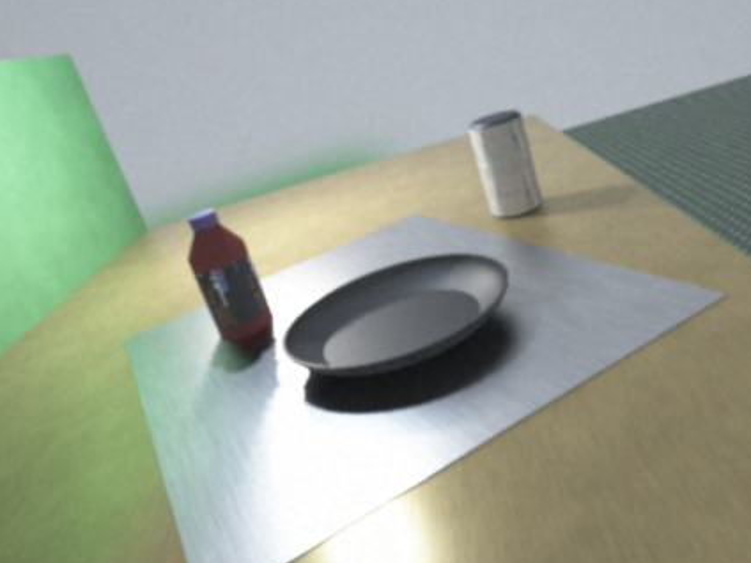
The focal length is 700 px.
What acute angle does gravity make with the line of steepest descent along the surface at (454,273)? 55 degrees
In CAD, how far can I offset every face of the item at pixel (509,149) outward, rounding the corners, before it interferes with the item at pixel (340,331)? 16.7 centimeters
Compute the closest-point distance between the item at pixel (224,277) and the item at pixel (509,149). 29.6 centimeters
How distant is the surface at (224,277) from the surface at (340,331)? 14.7 centimeters
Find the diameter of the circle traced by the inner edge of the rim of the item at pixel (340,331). 20.7 centimeters
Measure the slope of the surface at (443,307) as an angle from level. 0 degrees
